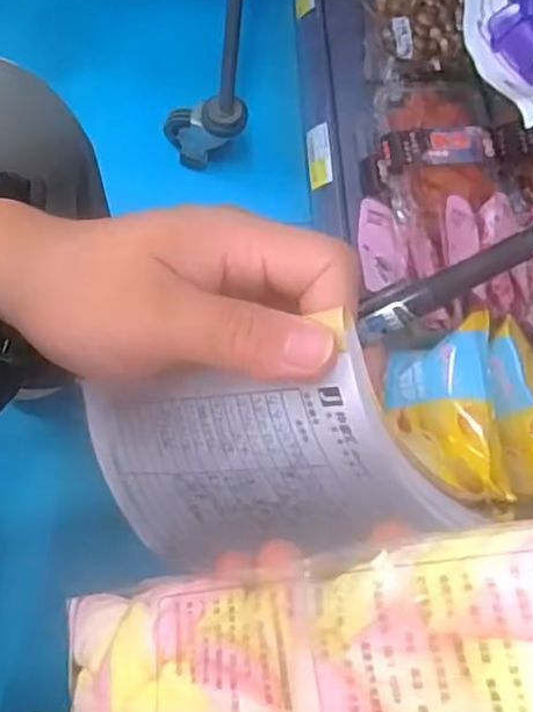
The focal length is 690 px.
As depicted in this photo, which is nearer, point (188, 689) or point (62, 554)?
point (188, 689)

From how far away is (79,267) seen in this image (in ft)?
0.79

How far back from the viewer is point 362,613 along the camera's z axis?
0.17m

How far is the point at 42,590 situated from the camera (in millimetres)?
879

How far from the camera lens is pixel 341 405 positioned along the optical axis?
24.3cm

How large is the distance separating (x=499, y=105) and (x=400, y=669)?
776 mm

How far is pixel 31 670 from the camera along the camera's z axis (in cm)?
86.0

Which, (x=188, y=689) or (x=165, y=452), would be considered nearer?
(x=188, y=689)

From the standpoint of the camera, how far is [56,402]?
869 millimetres

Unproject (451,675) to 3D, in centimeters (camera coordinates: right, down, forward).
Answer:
(3.2, 5.7, 15.5)

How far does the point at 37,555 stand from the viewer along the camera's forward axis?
0.88 m

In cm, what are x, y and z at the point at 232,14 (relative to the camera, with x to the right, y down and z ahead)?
(-5.2, -55.9, 105.6)

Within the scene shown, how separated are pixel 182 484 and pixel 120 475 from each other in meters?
0.03

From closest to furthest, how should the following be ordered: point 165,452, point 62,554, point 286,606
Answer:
point 286,606 → point 165,452 → point 62,554

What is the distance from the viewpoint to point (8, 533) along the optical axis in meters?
0.88

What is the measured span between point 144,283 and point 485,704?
144 mm

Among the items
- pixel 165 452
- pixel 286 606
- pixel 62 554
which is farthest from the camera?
pixel 62 554

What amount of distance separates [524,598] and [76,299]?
15.8 cm

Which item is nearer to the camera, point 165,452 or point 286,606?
point 286,606

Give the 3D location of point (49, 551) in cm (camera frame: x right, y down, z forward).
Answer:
(-27.3, 23.1, 88.5)

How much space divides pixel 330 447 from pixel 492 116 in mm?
689

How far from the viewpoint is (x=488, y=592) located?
154mm

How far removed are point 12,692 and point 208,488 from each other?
70.6 centimetres
